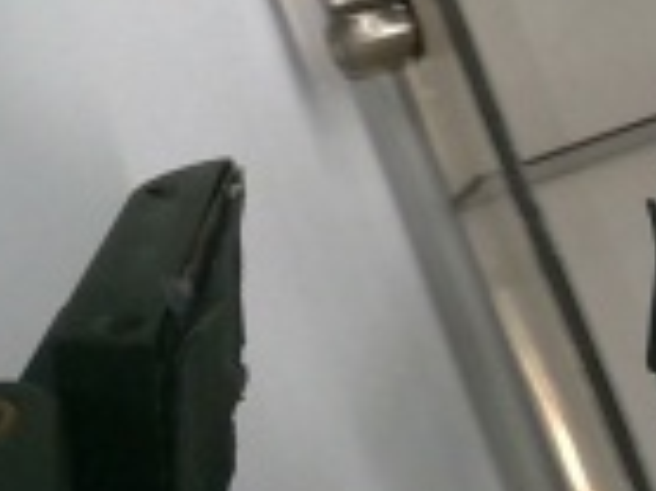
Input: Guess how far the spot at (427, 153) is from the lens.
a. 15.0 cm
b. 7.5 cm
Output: a. 15.0 cm
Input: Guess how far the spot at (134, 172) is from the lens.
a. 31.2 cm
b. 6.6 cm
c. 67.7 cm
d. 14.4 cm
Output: d. 14.4 cm
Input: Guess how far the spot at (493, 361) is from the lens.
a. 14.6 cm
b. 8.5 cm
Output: a. 14.6 cm
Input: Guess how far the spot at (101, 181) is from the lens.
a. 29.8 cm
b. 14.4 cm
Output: b. 14.4 cm
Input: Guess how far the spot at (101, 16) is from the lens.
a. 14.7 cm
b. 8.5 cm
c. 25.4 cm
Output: a. 14.7 cm
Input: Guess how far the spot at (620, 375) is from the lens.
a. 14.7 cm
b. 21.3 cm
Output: a. 14.7 cm
